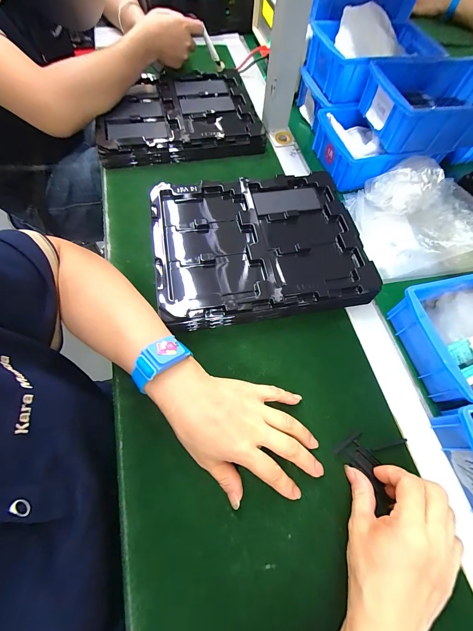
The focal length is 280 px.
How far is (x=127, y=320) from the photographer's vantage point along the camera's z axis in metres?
0.282

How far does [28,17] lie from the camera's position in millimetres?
547

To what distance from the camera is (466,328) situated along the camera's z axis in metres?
0.339

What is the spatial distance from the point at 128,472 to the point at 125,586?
8.7 cm

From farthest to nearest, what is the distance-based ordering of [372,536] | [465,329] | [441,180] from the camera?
[441,180] > [465,329] > [372,536]

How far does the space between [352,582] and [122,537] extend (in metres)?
0.199

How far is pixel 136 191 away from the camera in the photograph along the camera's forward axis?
1.409 feet

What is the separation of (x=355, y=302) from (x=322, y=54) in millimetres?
412

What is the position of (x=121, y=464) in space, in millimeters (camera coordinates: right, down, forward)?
(-116, 150, 282)

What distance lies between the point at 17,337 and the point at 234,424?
204 mm

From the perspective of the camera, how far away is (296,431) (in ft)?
0.910

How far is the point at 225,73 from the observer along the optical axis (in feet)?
1.789

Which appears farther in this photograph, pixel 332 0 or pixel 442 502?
pixel 332 0

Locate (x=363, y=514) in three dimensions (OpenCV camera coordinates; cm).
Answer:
(11.2, 17.6, 24.3)

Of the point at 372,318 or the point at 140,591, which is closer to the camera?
the point at 140,591

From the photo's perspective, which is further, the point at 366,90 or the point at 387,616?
the point at 366,90

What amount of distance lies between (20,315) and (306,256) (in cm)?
33.2

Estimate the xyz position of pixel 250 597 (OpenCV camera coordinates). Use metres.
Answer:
(0.013, 0.246, 0.243)

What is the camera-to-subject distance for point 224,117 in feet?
1.647

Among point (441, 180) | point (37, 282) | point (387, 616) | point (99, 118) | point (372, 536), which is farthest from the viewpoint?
point (99, 118)

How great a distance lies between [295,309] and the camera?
348 mm

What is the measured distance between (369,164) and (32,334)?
0.487 meters

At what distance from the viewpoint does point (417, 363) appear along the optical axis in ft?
1.098
